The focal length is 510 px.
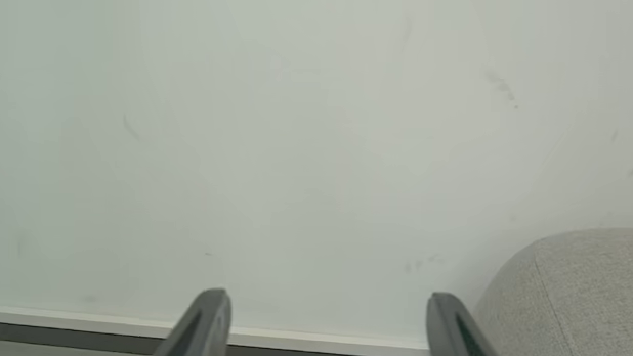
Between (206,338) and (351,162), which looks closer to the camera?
(206,338)

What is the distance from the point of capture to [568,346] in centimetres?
31.7

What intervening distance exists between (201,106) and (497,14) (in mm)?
329

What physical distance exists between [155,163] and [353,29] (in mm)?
287

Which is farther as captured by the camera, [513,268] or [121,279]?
[121,279]

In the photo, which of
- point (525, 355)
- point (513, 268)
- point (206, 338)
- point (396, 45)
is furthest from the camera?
point (396, 45)

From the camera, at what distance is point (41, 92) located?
62.3 cm

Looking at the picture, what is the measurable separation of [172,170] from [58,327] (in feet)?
1.165

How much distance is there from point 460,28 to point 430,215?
0.678ft

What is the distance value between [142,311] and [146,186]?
0.207 m

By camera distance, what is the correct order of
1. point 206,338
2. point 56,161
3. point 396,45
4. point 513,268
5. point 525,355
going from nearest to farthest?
point 206,338, point 525,355, point 513,268, point 396,45, point 56,161

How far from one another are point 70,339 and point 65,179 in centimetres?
28.0

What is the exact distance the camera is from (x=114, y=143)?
633 millimetres

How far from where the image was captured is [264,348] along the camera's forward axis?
0.710 metres

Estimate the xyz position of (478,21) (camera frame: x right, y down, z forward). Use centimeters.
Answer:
(16.0, -15.2, 52.0)

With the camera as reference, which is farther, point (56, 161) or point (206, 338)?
point (56, 161)

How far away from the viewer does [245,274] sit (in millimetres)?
676

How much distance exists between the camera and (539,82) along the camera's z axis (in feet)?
1.736

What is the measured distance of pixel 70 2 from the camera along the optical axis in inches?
22.82

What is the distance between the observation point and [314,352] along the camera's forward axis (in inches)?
27.44

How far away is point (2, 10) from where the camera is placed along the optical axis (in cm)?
59.5

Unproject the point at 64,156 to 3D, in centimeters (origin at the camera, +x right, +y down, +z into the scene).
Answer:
(-31.8, -2.6, 65.1)

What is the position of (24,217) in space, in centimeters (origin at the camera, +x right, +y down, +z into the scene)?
(-40.3, 5.4, 69.6)
